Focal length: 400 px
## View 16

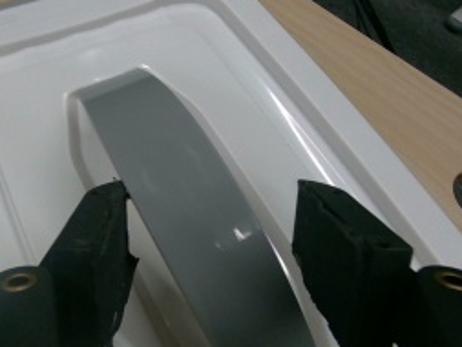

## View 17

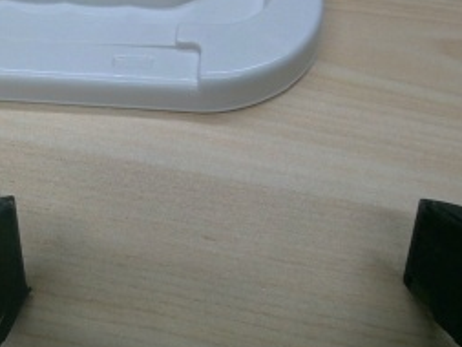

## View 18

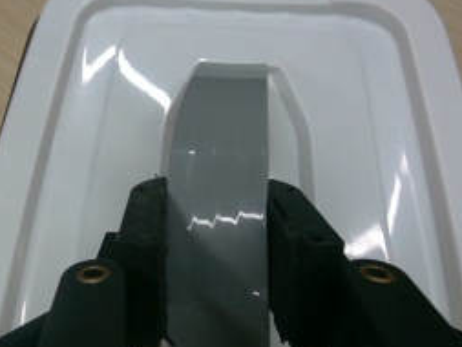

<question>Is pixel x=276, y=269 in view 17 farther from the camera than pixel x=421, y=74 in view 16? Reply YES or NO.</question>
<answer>NO.</answer>
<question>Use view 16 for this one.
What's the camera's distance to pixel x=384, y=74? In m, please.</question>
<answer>Approx. 0.39 m.</answer>
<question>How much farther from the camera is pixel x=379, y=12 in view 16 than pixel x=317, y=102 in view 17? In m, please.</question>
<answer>1.36 m.</answer>
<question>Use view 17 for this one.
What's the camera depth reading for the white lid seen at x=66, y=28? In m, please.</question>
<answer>Approx. 0.12 m.</answer>
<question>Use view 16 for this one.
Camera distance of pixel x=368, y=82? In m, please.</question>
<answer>Approx. 0.38 m.</answer>
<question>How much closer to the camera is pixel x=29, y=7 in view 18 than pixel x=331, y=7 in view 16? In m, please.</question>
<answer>1.11 m.</answer>
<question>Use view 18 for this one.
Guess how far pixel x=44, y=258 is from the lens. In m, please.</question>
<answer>Approx. 0.15 m.</answer>
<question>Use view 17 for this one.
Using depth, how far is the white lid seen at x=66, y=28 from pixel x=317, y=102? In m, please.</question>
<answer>Approx. 0.08 m.</answer>
